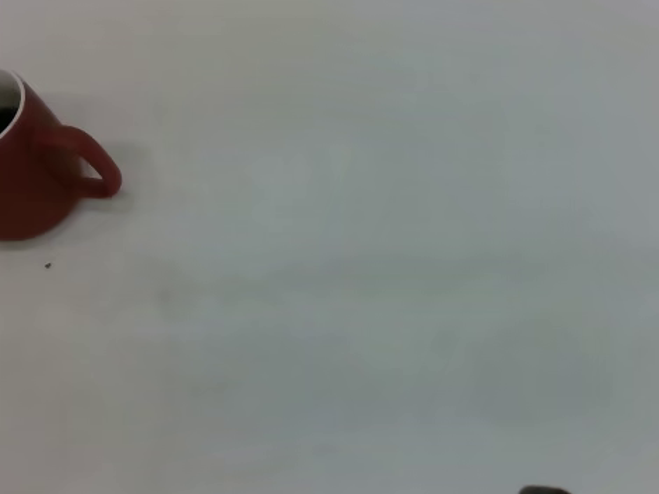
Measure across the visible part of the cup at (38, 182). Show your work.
Physical span: about 9.3 cm
Edges: (38, 95), (38, 235)
Span in pixels = 235 - 95 = 140 px
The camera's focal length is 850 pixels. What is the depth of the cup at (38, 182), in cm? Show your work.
Distance from the camera = focal length * physical span / span in pixels = 850 * 9.3 / 140 = 56.5 cm
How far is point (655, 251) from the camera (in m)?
0.553
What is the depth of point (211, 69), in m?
0.644
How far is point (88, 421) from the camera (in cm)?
51.1
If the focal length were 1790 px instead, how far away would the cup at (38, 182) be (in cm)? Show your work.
Distance from the camera = focal length * physical span / span in pixels = 1790 * 9.3 / 140 = 118.9 cm
